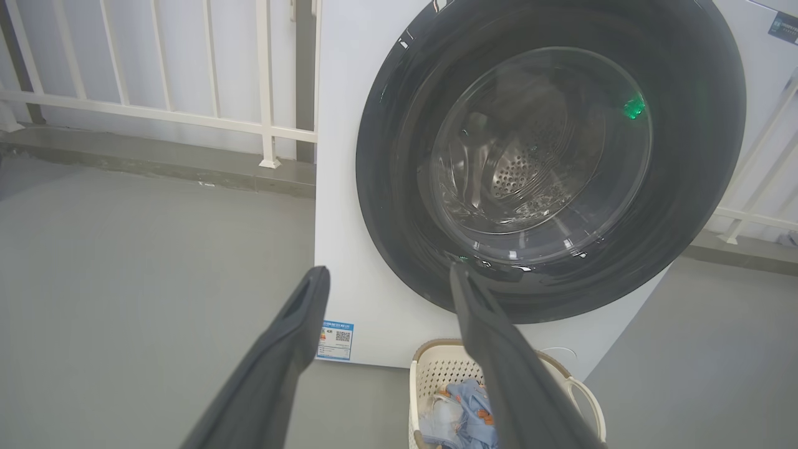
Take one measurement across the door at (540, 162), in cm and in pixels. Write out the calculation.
Actual size ≈ 45.5 cm
Edges: (355, 162), (735, 162)
Apparent size = 735 - 355 = 380 px
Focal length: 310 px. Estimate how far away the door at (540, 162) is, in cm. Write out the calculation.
Distance from the camera = focal length * actual size / apparent size = 310 * 45.5 / 380 = 37.1 cm
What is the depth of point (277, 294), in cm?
75.5
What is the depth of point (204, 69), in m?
1.020
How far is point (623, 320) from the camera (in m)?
0.553
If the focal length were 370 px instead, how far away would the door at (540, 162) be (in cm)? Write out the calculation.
Distance from the camera = focal length * actual size / apparent size = 370 * 45.5 / 380 = 44.3 cm
